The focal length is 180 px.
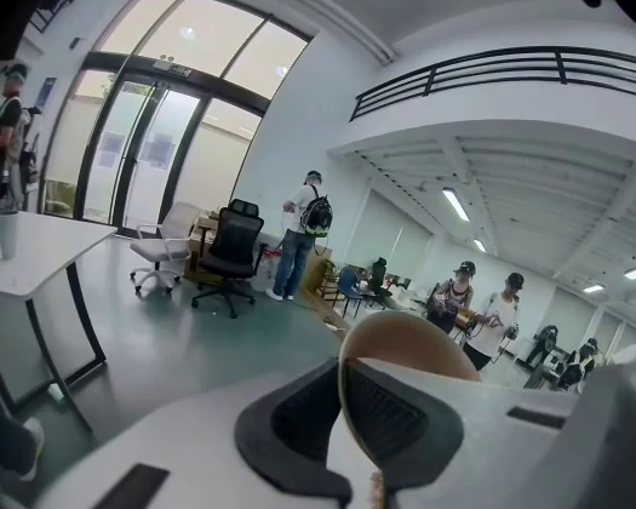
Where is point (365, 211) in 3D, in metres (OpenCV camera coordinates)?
(1.017, -0.957, 3.869)

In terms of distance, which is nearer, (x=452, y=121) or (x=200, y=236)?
(x=452, y=121)

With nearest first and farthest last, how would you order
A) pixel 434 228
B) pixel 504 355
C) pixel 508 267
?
1. pixel 504 355
2. pixel 508 267
3. pixel 434 228

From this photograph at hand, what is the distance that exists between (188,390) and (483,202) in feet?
14.589

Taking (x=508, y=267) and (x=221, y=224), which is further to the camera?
(x=508, y=267)

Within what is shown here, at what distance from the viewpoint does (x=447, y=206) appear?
3556 millimetres

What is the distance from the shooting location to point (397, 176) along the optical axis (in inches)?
136.30

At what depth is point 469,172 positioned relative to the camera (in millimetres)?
1966

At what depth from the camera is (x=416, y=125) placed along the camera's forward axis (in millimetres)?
1520

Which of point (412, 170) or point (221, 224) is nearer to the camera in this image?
point (221, 224)

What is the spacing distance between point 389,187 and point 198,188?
12.271ft

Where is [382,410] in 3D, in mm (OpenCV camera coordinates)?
(27, 70, 62)

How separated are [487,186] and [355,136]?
2152mm

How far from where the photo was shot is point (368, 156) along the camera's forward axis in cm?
321.4

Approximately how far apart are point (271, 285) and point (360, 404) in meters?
2.456

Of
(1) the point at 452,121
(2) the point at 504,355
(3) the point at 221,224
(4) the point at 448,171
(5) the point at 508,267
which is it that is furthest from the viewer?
(5) the point at 508,267

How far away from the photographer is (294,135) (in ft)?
8.877

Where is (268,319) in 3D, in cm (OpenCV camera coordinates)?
(-52.5, 66.2, 180.7)

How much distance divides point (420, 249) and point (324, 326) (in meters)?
4.748

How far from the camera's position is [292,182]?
291.9 cm

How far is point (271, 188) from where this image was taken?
2.803 m

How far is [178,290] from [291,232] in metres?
1.386

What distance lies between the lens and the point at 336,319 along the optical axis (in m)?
2.497
